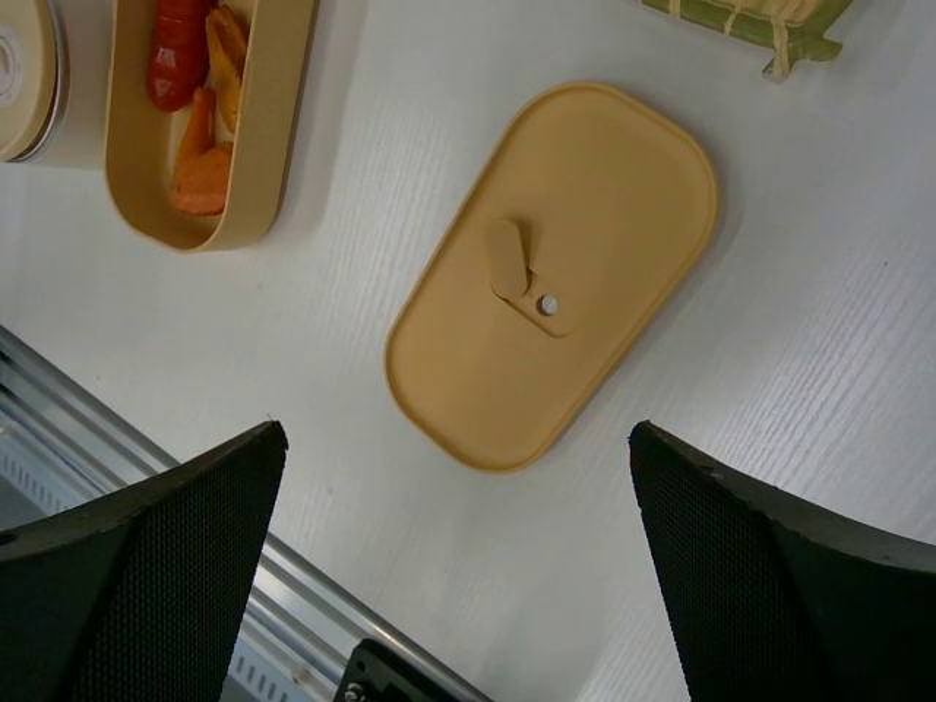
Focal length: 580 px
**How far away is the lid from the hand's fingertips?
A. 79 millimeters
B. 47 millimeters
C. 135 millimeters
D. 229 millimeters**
C.

